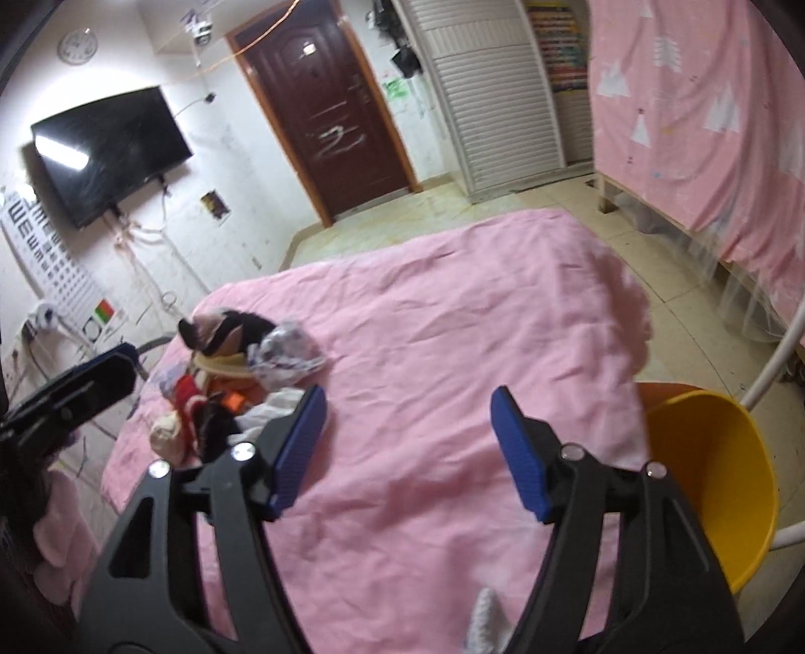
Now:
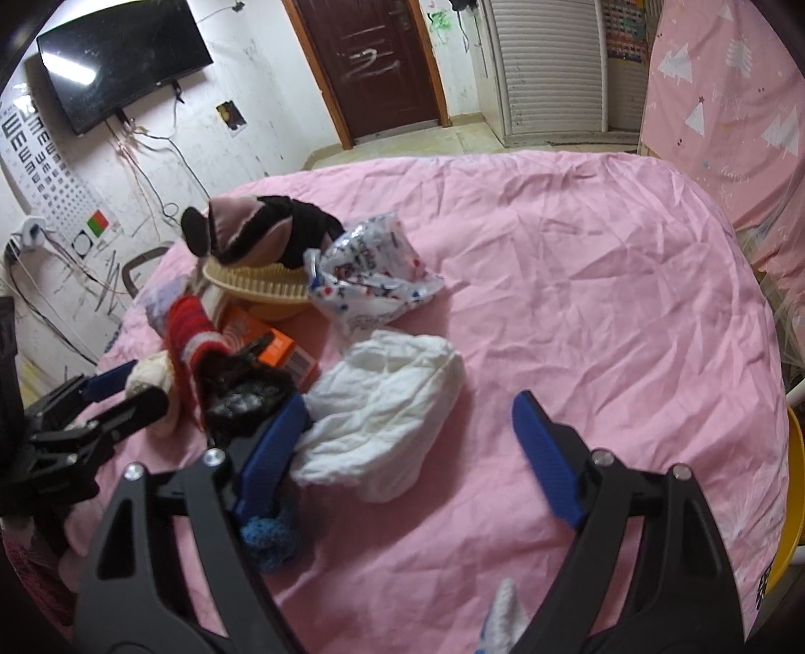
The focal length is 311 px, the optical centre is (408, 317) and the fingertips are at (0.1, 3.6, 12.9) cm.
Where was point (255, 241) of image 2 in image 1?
[222, 341]
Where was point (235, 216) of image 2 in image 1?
[209, 326]
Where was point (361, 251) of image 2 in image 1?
[278, 343]
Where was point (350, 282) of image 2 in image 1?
[269, 362]
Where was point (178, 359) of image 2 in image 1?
[182, 412]
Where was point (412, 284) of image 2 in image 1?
[307, 360]
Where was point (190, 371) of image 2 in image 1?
[189, 418]
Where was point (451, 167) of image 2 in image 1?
[353, 268]
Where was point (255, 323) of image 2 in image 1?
[229, 391]
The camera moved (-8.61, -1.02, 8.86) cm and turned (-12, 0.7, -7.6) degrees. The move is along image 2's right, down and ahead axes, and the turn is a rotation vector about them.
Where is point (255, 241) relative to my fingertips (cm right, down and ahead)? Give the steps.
Same point in image 1: (222, 341)
Lens distortion: too large to triangulate
Depth ≈ 14.3 cm
Right of the camera ≈ -7.9 cm
Down from the camera ≈ -3.9 cm
Offset = (right, down, depth) - fingertips = (-7.9, -3.9, 14.3) - (0.1, 3.6, 12.9) = (-8.0, -7.5, 1.4) cm
Between the fingers? no
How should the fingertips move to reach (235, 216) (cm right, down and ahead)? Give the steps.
Same point in image 1: (209, 326)
Lens distortion: too large to triangulate
Depth ≈ 14.3 cm
Right of the camera ≈ -9.4 cm
Down from the camera ≈ -5.4 cm
Offset = (right, down, depth) - fingertips = (-9.4, -5.4, 14.3) - (0.1, 3.6, 12.9) = (-9.5, -9.0, 1.4) cm
Between the fingers? no
